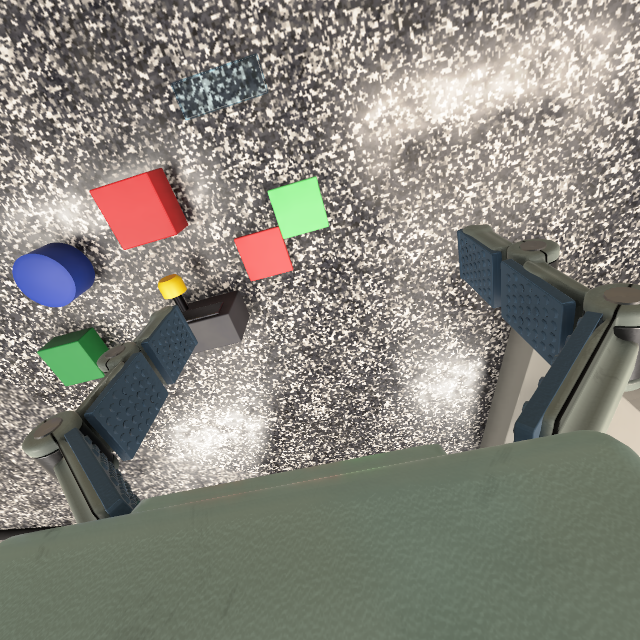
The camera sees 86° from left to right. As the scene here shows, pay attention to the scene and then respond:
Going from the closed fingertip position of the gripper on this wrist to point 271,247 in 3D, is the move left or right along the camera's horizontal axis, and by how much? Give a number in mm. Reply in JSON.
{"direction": "left", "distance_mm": 70}

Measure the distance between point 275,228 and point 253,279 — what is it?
88 mm

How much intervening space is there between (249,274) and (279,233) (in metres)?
0.08

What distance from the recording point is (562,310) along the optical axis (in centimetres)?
9.2

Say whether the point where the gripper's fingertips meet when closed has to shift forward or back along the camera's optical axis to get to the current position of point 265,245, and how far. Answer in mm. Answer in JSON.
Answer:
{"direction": "forward", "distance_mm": 334}

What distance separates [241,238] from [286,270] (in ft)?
0.26

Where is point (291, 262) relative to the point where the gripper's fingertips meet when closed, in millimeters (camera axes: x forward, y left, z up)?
(353, 42, 73)

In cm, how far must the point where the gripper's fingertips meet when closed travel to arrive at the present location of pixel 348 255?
36.5

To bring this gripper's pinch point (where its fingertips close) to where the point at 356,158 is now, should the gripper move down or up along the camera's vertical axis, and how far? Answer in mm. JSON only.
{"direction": "up", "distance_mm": 200}

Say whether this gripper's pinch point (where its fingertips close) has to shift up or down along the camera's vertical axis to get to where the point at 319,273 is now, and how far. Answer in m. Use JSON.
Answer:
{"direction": "up", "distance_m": 0.058}

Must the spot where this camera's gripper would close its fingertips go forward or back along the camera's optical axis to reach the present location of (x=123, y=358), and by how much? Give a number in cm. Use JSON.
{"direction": "back", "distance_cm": 3.3}

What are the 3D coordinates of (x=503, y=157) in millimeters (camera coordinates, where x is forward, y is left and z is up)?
(457, -245, 217)

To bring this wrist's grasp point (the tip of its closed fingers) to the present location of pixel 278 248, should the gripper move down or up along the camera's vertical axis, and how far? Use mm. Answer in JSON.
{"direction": "up", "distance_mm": 91}

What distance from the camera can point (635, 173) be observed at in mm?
470

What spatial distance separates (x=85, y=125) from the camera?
0.43m

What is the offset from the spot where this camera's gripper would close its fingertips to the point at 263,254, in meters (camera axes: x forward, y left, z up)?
(0.341, 0.083, 0.083)

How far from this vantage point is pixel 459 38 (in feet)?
1.29

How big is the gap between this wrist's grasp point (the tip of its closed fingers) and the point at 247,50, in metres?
0.38

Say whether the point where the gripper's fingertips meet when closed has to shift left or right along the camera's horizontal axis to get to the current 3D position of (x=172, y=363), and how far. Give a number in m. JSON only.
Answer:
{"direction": "left", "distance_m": 0.066}

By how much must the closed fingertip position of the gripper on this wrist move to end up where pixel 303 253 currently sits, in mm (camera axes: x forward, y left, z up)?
(349, 23, 86)
